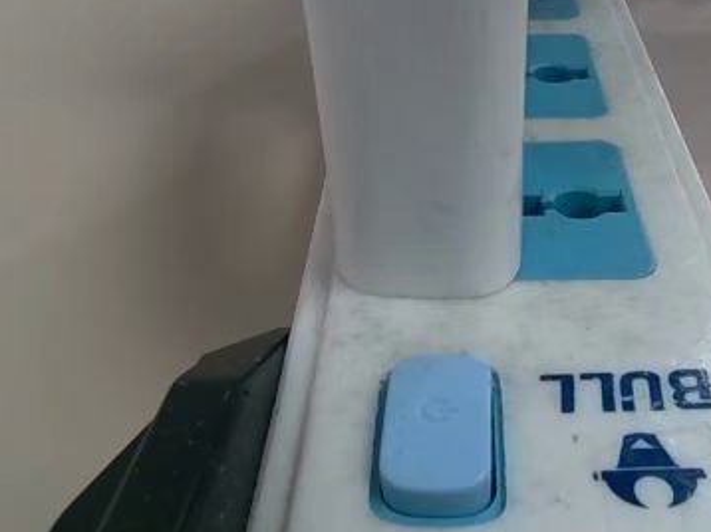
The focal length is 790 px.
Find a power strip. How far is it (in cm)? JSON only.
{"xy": [602, 475], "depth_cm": 7.5}
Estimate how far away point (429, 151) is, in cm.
8.1
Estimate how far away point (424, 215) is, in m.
0.086
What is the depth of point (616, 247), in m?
0.101
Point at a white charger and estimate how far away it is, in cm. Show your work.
Position in the image: (410, 58)
Edge pixels: (312, 58), (525, 58)
Size in pixels = 525 - 312 = 213 px
Real size ~ 2.1 cm
Depth = focal length * real size / size in pixels = 790 * 2.1 / 213 = 7.8 cm
